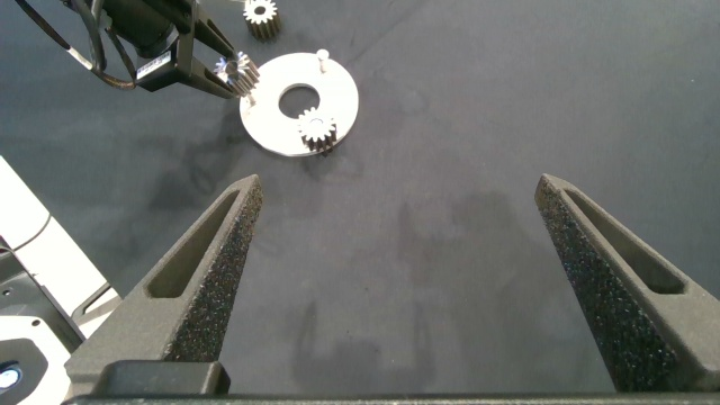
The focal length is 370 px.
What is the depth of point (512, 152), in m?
0.411
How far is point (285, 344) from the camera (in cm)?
34.8
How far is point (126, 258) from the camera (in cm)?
37.7
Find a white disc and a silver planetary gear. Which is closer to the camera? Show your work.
White disc: pixel (290, 72), depth ≈ 43.6 cm
Silver planetary gear: pixel (236, 71), depth ≈ 37.7 cm
Compare the depths: 37.7 < 43.6
Answer: silver planetary gear
